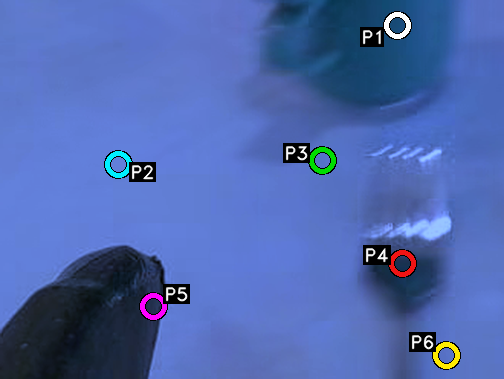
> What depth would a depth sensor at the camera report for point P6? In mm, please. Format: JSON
{"value_mm": 143}
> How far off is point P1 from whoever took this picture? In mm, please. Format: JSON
{"value_mm": 211}
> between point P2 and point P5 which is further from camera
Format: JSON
{"value": "point P2"}
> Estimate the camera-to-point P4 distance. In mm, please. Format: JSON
{"value_mm": 168}
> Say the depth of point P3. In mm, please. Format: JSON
{"value_mm": 223}
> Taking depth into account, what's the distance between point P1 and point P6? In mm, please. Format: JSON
{"value_mm": 117}
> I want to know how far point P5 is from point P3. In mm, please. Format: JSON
{"value_mm": 133}
